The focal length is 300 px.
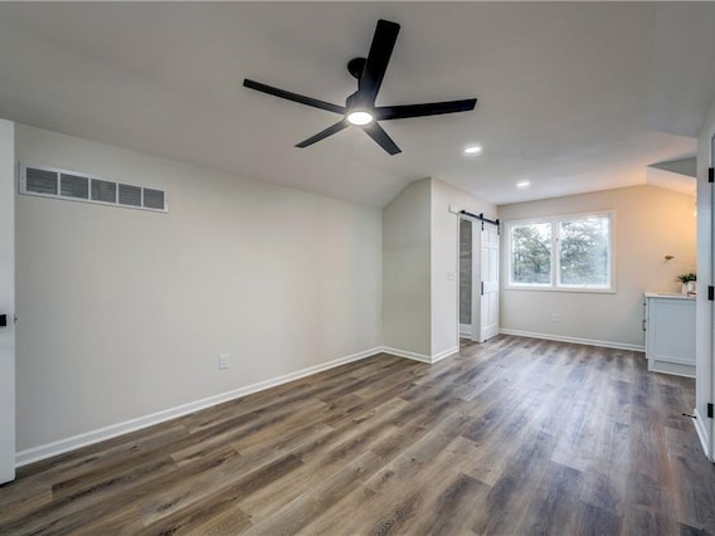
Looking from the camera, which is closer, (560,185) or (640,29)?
(640,29)

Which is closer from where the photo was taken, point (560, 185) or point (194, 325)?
point (194, 325)

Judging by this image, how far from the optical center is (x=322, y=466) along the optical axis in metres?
2.08

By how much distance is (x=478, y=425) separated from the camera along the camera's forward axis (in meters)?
2.64

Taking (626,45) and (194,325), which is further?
(194,325)

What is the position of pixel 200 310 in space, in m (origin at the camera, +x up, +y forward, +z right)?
(-0.42, 2.97, -1.55)

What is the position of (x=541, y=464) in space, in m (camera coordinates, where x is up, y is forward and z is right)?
(-1.37, 2.12, 1.28)

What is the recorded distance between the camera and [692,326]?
375 cm

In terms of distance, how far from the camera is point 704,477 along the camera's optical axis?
1987 millimetres

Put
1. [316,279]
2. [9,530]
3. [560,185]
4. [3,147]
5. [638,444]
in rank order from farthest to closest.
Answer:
[560,185]
[316,279]
[638,444]
[3,147]
[9,530]

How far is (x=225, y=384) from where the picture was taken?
3114 millimetres

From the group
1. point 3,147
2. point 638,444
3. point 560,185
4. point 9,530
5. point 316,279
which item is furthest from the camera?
point 560,185

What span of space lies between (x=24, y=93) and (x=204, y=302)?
1.92 meters

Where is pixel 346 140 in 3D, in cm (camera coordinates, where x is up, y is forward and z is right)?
(126, 299, -11)

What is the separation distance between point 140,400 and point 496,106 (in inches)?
151

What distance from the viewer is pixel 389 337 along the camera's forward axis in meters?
4.83

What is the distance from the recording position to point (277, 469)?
80.7 inches

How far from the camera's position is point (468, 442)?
239 cm

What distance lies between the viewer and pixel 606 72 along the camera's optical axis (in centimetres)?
201

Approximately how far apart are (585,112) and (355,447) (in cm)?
328

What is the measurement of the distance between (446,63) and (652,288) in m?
5.16

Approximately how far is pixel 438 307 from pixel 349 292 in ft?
4.35

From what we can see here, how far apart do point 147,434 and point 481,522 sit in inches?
100
